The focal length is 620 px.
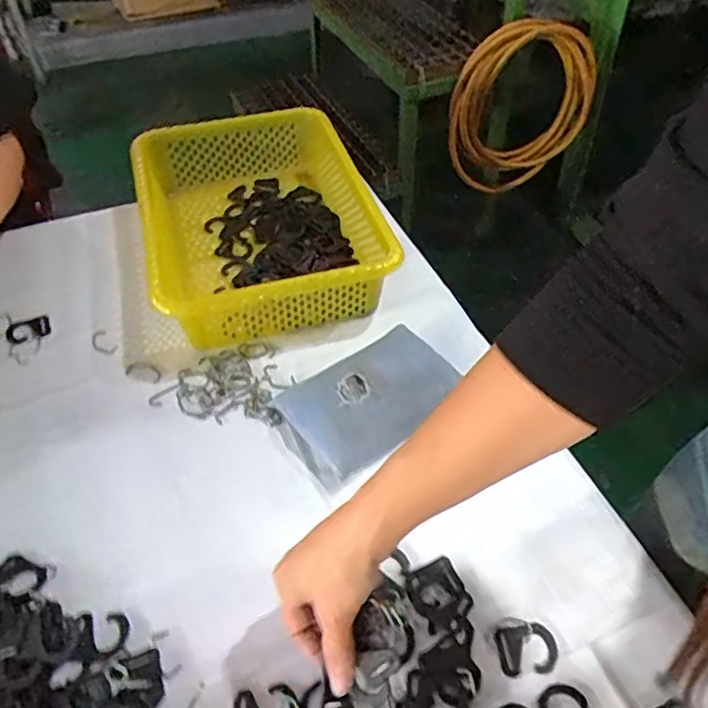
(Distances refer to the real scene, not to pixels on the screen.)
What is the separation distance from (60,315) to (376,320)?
1.206 ft

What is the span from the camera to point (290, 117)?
2.739ft

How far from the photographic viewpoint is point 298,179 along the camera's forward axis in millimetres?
869

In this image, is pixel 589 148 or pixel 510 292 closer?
pixel 589 148

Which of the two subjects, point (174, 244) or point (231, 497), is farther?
point (174, 244)

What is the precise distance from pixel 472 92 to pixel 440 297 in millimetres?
878

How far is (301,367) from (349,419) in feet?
0.348

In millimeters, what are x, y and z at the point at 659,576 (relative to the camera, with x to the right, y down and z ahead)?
(250, 182, 504)

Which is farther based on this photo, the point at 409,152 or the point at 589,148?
the point at 589,148

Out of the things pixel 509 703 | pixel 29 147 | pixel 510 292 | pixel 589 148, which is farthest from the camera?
pixel 510 292

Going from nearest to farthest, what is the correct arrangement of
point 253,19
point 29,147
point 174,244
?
point 174,244, point 29,147, point 253,19

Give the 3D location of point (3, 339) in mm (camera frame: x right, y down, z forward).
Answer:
(-381, -16, 682)

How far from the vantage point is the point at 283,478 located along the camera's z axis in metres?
0.565

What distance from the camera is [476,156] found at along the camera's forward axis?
151.1cm

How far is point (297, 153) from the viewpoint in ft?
2.854

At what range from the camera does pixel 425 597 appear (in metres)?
0.485

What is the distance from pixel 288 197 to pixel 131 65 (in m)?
2.080

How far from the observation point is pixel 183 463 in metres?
0.577

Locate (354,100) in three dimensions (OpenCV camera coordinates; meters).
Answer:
(0.000, -0.594, 1.445)

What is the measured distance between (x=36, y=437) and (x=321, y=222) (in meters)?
0.418

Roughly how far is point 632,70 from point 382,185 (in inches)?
26.40

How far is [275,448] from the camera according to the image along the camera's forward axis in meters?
0.587

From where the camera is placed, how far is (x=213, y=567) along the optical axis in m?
0.511
